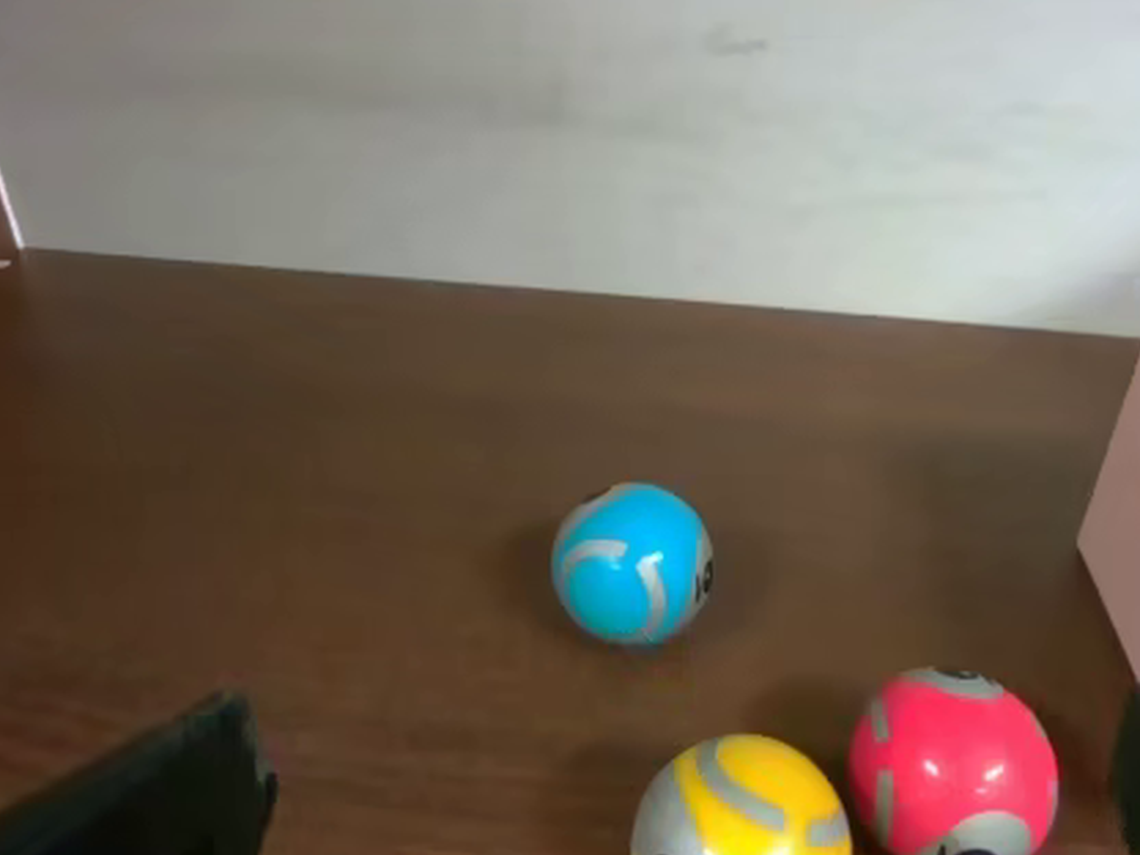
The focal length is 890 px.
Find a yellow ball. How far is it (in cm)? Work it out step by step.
Pixel: (741, 848)
Edge pixels: (637, 823), (845, 823)
Apparent size = 845 - 637 = 208 px
Physical size ~ 5.5 cm
Depth = focal length * physical size / apparent size = 890 * 5.5 / 208 = 23.5 cm
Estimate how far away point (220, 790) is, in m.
0.09
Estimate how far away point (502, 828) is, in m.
0.28
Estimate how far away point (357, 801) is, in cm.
28.1
